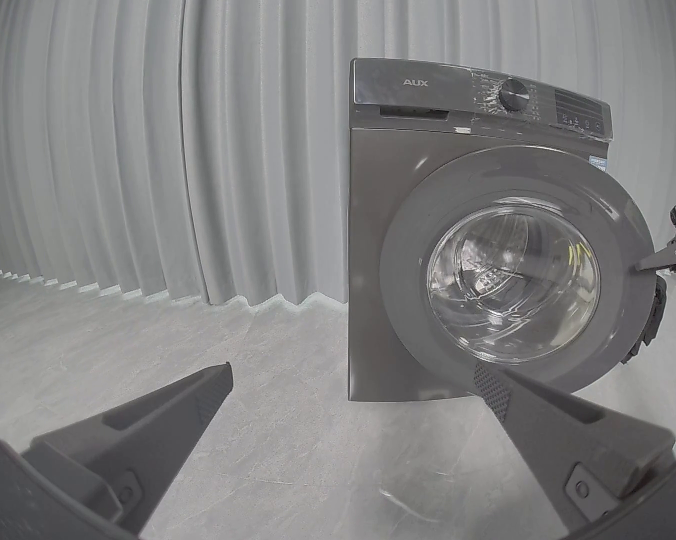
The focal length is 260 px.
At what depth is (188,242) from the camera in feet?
3.38

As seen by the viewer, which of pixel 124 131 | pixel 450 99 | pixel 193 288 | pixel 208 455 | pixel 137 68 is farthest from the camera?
pixel 193 288

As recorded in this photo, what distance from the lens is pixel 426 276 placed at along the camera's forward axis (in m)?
0.50

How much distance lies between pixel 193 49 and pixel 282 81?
0.38 meters

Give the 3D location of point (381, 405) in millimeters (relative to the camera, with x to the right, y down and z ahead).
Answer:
(122, 398, 716)

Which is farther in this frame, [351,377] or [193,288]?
[193,288]

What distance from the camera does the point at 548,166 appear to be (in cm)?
36.8

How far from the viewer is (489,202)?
1.411 feet

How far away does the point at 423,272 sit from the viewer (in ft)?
1.63

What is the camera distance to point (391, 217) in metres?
0.47

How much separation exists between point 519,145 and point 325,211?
0.73m

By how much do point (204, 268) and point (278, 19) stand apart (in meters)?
1.02

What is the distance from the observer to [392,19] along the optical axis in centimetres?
63.8

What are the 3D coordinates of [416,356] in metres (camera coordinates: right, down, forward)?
(0.183, 0.208, 0.594)

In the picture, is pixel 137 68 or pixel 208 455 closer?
pixel 208 455

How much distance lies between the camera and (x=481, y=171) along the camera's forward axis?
39.2 centimetres

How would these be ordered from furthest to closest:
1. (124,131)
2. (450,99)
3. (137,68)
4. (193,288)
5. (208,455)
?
1. (193,288)
2. (124,131)
3. (137,68)
4. (208,455)
5. (450,99)

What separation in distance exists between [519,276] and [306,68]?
3.176 ft

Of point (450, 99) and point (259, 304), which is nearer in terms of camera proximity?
point (450, 99)

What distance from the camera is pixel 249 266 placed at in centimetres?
107.8

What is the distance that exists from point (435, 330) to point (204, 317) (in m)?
0.96

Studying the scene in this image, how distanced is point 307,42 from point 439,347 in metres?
1.08

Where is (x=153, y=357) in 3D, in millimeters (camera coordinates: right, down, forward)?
(-686, 344, 843)
